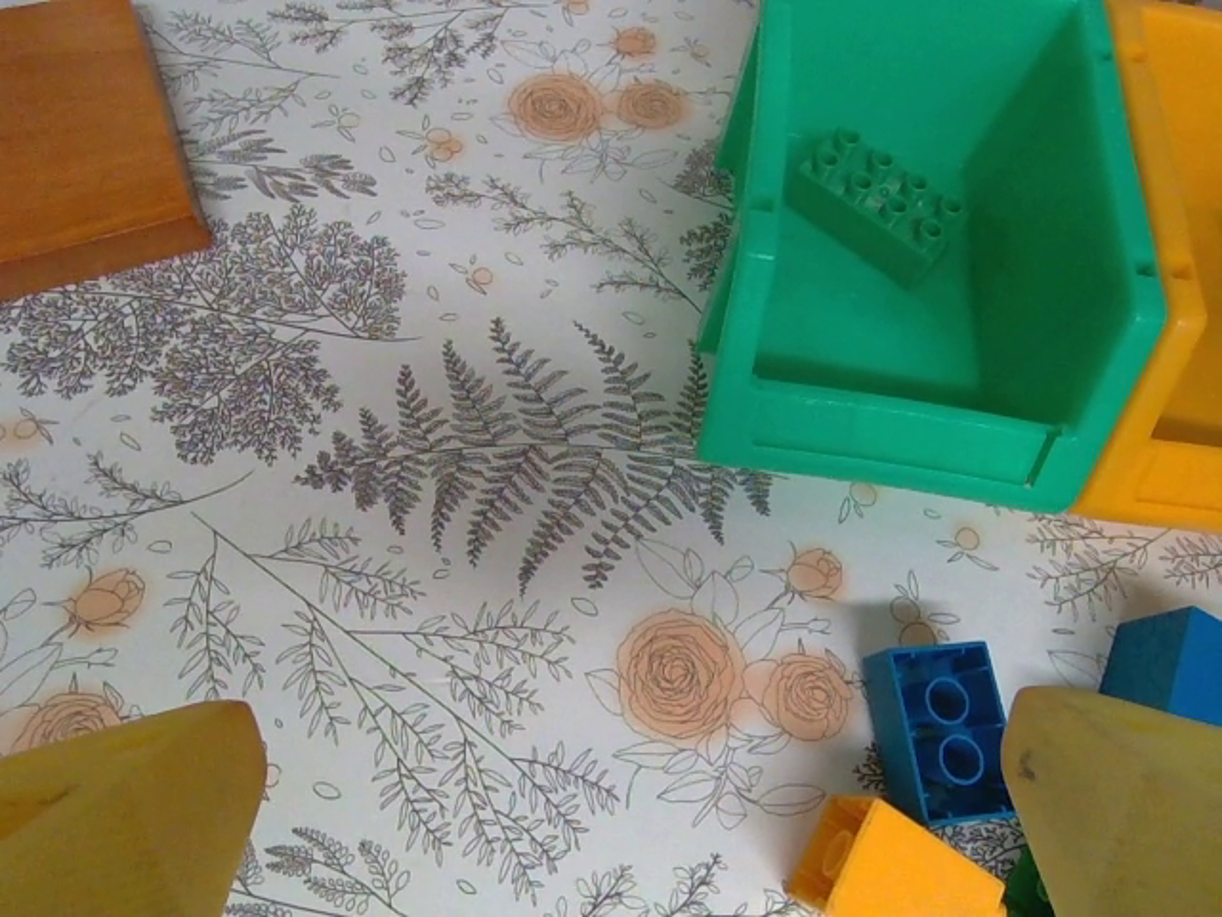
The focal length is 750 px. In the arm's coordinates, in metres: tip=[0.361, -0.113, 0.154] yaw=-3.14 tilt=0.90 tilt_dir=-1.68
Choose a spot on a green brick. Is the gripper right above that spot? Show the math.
Green brick: at (879, 182)
Spot straight below the gripper: (567, 776)
Gap right in the image ≈ 0.115 m
Gap up in the image ≈ 0.214 m
Image right, in the arm's axes = (cos(yaw), sin(yaw)) = (cos(-3.14), sin(-3.14)) = (-1.000, -0.002)
Image up, in the arm's axes = (-sin(yaw), cos(yaw)) = (0.002, -1.000)
Move = gap right × image right + gap up × image up = 0.115 × (-1.000, -0.002) + 0.214 × (0.002, -1.000) = (-0.115, -0.214) m
New position = tip + move = (0.361, -0.113) + (-0.115, -0.214) = (0.246, -0.327) m
Length of the move = √((-0.115)² + (-0.214)²) = 0.243 m
Lined up (within 0.02 m)? 0.243 ≥ 0.02, so no
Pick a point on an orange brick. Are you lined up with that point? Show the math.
Orange brick: at (898, 870)
Spot straight below the gripper: (567, 776)
Gap right in the image ≈ 0.082 m
Gap up in the image ≈ -0.024 m
Image right, in the arm's axes = (cos(yaw), sin(yaw)) = (cos(-3.14), sin(-3.14)) = (-1.000, -0.002)
Image up, in the arm's axes = (-sin(yaw), cos(yaw)) = (0.002, -1.000)
Move = gap right × image right + gap up × image up = 0.082 × (-1.000, -0.002) + (-0.024) × (0.002, -1.000) = (-0.082, 0.024) m
New position = tip + move = (0.361, -0.113) + (-0.082, 0.024) = (0.279, -0.089) m
Length of the move = √((-0.082)² + 0.024²) = 0.085 m
Lined up (within 0.02 m)? 0.085 ≥ 0.02, so no
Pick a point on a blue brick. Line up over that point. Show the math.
Blue brick: at (940, 726)
Spot straight below the gripper: (567, 776)
Gap right in the image ≈ 0.108 m
Gap up in the image ≈ 0.012 m
Image right, in the arm's axes = (cos(yaw), sin(yaw)) = (cos(-3.14), sin(-3.14)) = (-1.000, -0.002)
Image up, in the arm's axes = (-sin(yaw), cos(yaw)) = (0.002, -1.000)
Move = gap right × image right + gap up × image up = 0.108 × (-1.000, -0.002) + 0.012 × (0.002, -1.000) = (-0.108, -0.012) m
New position = tip + move = (0.361, -0.113) + (-0.108, -0.012) = (0.253, -0.125) m
Length of the move = √((-0.108)² + (-0.012)²) = 0.109 m
Lined up already (within 0.02 m)? 0.109 ≥ 0.02, so no
